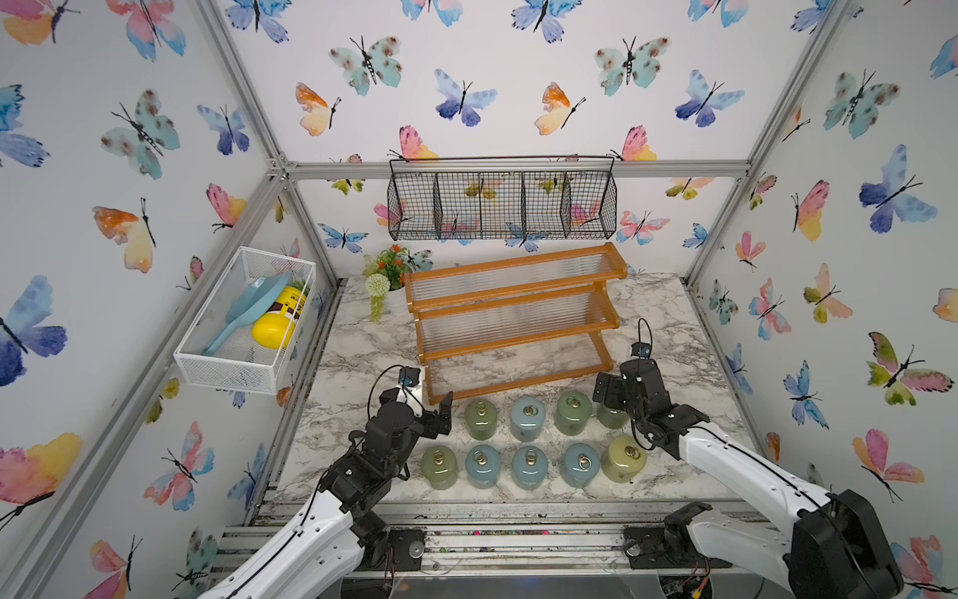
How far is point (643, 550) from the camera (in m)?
0.746
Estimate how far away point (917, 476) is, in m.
0.590
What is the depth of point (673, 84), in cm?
82.7
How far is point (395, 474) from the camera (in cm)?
62.2
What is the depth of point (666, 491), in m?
0.827
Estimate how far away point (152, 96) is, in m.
0.639
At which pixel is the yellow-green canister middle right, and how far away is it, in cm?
(626, 455), 78.7 cm
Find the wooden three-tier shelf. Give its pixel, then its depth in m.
(537, 319), 0.944 m
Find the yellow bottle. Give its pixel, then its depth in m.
(275, 330), 0.712 m
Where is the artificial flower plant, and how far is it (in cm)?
(393, 262), 105.8 cm
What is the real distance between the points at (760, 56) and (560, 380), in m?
0.834
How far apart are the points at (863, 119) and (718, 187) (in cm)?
34.0
